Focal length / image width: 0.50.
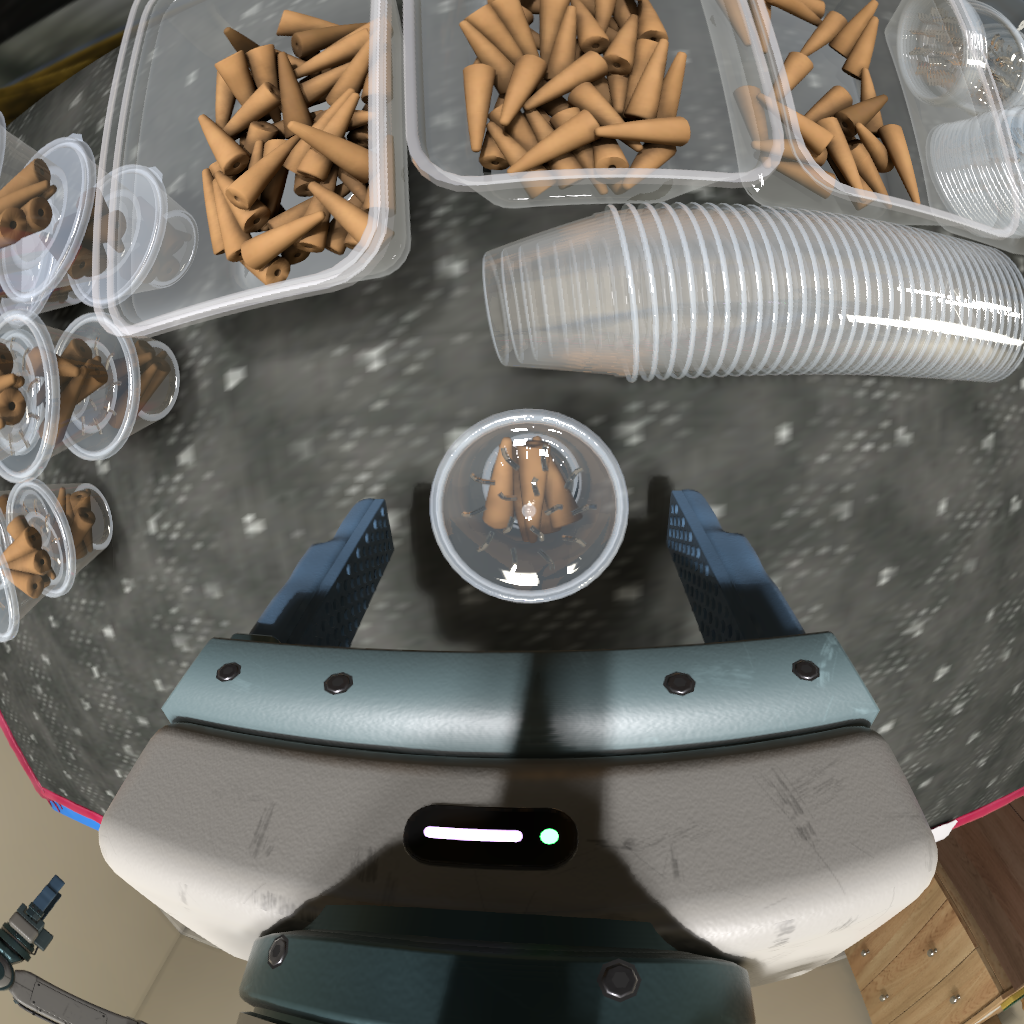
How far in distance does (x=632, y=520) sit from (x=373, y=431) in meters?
0.124

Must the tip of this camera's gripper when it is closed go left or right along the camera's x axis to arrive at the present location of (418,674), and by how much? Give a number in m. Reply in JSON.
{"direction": "left", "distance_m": 0.019}

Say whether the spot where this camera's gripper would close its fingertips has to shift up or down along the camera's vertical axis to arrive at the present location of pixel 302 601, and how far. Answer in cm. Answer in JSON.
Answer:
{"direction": "down", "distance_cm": 1.8}

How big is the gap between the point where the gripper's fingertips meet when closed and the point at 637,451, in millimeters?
80

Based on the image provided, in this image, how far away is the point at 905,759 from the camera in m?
0.260

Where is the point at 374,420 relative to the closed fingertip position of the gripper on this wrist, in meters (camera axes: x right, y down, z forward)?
(-0.067, -0.044, 0.058)

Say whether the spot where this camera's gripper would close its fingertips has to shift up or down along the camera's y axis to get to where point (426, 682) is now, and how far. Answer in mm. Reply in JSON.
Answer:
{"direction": "down", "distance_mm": 22}

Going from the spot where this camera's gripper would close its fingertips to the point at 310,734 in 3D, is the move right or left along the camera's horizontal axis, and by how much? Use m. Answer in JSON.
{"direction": "left", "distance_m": 0.033}

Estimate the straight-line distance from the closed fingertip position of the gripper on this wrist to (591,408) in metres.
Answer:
0.075

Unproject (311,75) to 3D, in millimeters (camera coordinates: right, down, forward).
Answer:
(-90, -195, 156)

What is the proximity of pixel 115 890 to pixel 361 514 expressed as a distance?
2568mm

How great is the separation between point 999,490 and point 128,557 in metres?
0.534

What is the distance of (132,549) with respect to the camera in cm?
24.9

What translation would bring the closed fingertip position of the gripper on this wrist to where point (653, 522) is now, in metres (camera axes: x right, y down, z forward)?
(0.059, 0.002, 0.062)

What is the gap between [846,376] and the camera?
0.201 metres

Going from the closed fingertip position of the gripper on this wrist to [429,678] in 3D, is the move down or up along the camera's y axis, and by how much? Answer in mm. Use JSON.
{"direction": "down", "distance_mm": 22}

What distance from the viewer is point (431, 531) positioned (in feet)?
0.765

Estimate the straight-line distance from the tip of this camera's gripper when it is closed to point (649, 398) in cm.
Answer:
9.0

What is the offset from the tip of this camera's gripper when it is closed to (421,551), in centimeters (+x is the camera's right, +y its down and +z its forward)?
(-4.8, 1.6, 7.2)

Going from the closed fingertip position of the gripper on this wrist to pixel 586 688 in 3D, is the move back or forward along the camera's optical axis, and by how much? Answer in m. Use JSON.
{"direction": "back", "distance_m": 0.095}
